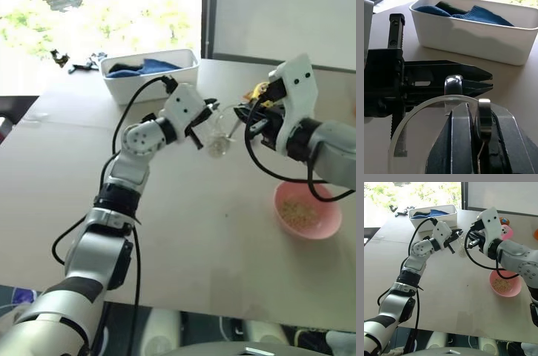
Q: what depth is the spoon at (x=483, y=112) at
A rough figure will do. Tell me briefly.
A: Depth: 7 centimeters.
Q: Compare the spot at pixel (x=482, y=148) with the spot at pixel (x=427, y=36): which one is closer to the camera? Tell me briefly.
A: The spot at pixel (x=482, y=148) sits closer.
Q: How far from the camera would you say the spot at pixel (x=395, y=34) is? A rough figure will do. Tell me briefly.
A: 18 centimeters or so.
